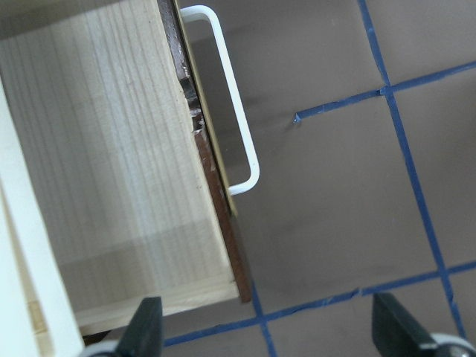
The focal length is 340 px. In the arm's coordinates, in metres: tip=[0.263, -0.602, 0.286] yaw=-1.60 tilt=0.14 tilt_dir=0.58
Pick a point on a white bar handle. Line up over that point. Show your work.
White bar handle: pixel (195, 13)
Going straight down, the gripper lands at: (268, 228)
Offset right in the image ≈ -0.059 m
Offset up in the image ≈ 0.206 m
Image right, in the arm's axes = (cos(yaw), sin(yaw)) = (cos(-1.60), sin(-1.60)) = (-0.029, -1.000)
Image up, in the arm's axes = (-sin(yaw), cos(yaw)) = (1.000, -0.029)
Move = offset right · image right + offset up · image up = -0.059 · (-0.029, -1.000) + 0.206 · (1.000, -0.029) = (0.208, 0.053) m
Target = tip + move = (0.263, -0.602) + (0.208, 0.053) = (0.471, -0.549) m
Length of the move = √(0.208² + 0.053²) = 0.215 m
Lined up before moving (within 0.02 m)? 0.215 ≥ 0.02, so no
